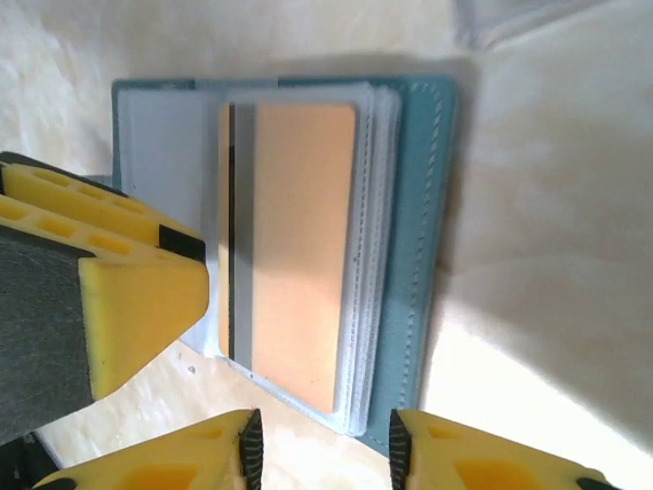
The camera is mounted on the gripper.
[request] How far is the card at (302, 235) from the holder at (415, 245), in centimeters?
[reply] about 3.2 cm
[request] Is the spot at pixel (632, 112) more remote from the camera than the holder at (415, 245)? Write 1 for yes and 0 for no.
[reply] 0
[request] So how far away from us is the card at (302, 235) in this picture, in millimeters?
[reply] about 126 mm
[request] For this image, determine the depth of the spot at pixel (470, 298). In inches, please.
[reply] about 4.4 in
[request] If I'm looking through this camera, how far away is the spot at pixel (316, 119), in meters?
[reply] about 0.116 m
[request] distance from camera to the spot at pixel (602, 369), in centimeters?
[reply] about 9.6 cm
